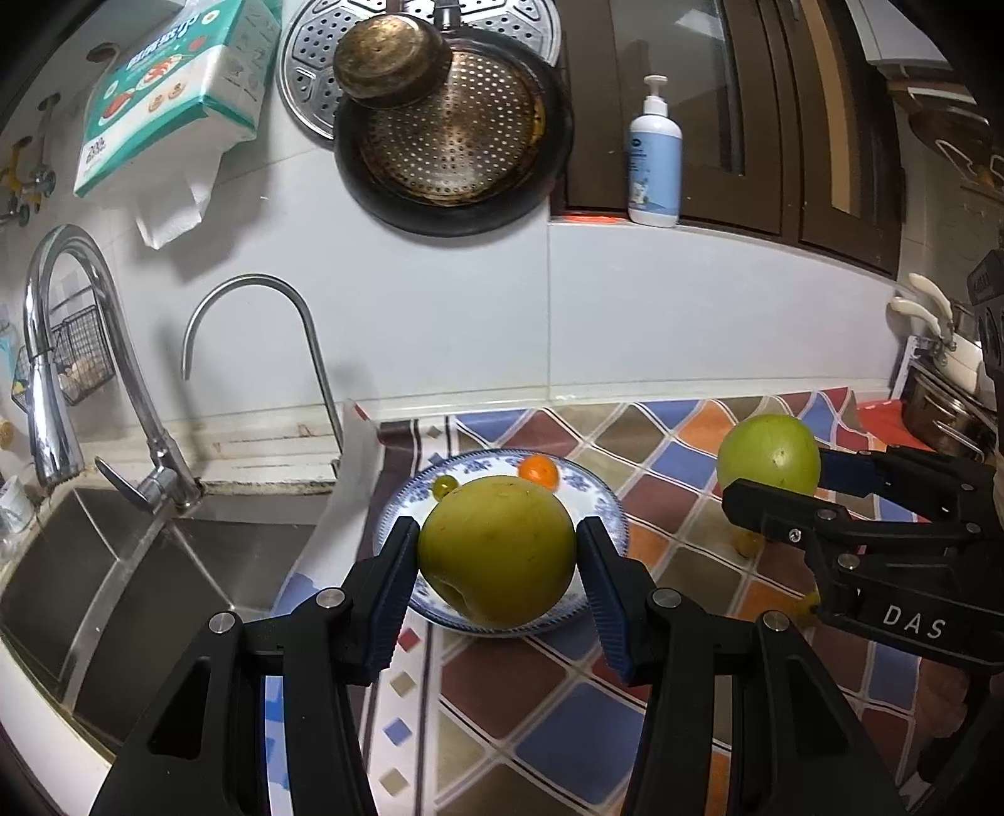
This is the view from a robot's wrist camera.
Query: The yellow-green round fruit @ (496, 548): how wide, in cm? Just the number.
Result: 4.7
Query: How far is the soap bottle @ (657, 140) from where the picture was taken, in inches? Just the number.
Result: 11.7
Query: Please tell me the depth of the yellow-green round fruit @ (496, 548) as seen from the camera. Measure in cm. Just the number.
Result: 9.9
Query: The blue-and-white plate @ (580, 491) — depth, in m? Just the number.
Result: 0.361
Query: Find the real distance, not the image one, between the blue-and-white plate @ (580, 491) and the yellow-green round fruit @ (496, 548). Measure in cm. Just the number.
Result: 27.6
